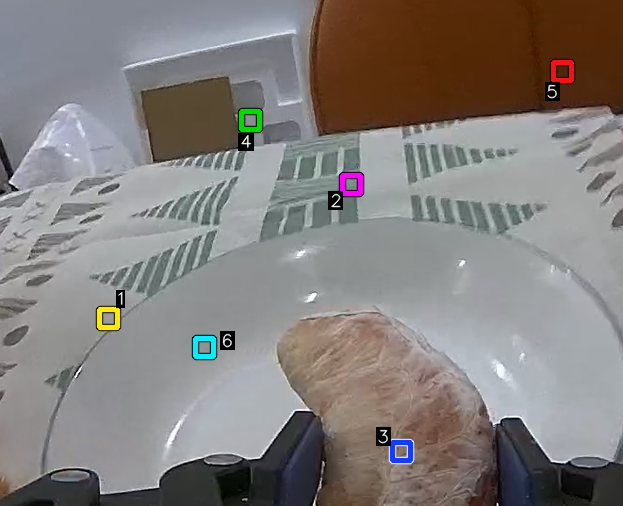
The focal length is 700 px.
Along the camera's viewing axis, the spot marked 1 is 36.4 centimetres out.
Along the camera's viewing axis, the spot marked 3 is 12.6 centimetres out.
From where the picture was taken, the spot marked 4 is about 179.3 centimetres away.
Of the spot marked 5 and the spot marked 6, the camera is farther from the spot marked 5.
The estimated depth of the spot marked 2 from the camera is 43.9 centimetres.
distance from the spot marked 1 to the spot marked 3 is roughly 26.9 centimetres
